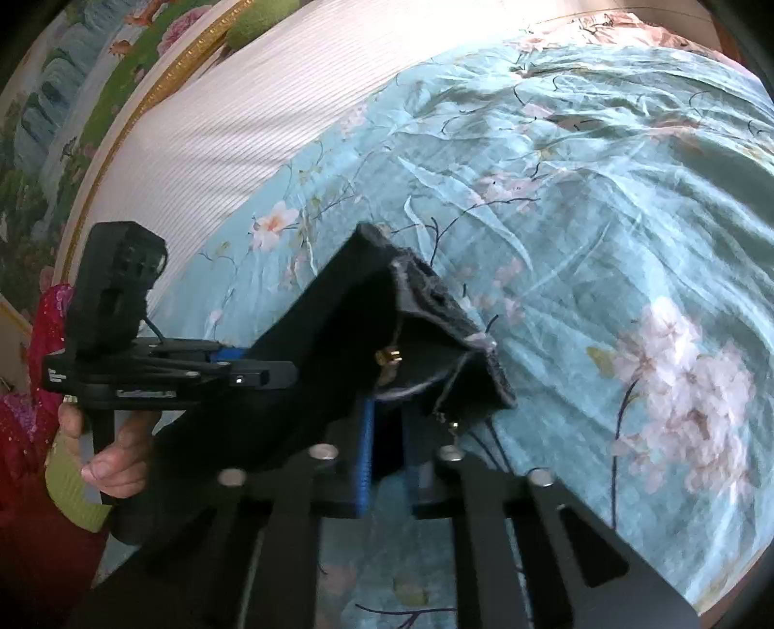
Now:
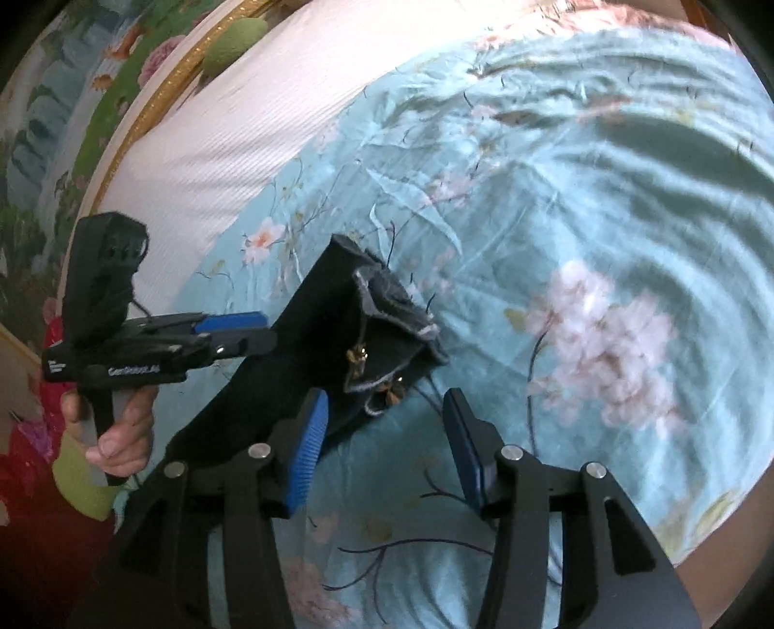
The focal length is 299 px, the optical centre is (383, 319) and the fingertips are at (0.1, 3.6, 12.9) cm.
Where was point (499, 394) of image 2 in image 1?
[581, 450]
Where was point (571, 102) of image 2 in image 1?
[634, 116]
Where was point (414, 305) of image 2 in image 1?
[468, 318]
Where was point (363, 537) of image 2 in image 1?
[389, 597]
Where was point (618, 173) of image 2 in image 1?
[700, 202]
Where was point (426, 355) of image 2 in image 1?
[484, 387]
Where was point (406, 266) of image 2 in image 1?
[456, 274]
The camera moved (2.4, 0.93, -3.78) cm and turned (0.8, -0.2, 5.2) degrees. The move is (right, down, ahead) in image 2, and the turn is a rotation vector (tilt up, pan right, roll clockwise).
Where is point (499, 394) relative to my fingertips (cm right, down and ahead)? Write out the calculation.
Same point in image 1: (581, 450)
Lens distortion: too large to triangulate
Estimated depth ≈ 11.6 cm
Right of the camera ≈ 4.9 cm
Down from the camera ≈ 3.1 cm
Offset = (right, down, depth) - fingertips = (4.9, 3.1, 11.6) - (0.1, 3.6, 12.9) = (4.8, -0.5, -1.3) cm
Is that point where the fingertips would close? maybe
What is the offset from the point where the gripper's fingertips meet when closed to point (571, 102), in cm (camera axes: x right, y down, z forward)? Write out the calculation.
Same point in image 1: (634, 116)
Lens distortion: too large to triangulate
Estimated depth ≈ 16.0 cm
Right of the camera ≈ 15.7 cm
Down from the camera ≈ -18.1 cm
Offset = (right, down, depth) - fingertips = (15.7, -18.1, 16.0) - (0.1, 3.6, 12.9) = (15.6, -21.7, 3.1) cm
Is that point where the fingertips would close? no
